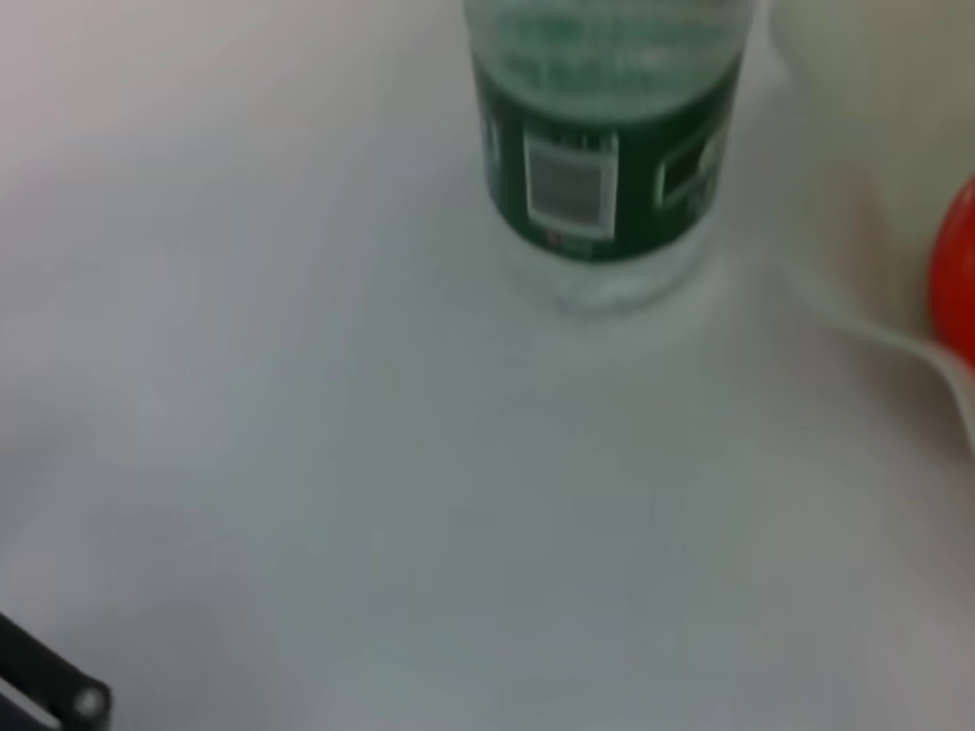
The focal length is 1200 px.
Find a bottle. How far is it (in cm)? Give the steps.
Position in the image: (609, 139)
Endpoints: (484, 156), (724, 156)
Span in the image = 724 - 484 = 240 px
Physical span ≈ 5.5 cm
Distance = focal length × physical span / span in the image = 1200 × 5.5 / 240 = 27.5 cm
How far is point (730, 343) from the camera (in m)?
0.322
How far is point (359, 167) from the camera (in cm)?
35.0
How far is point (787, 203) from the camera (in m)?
0.337
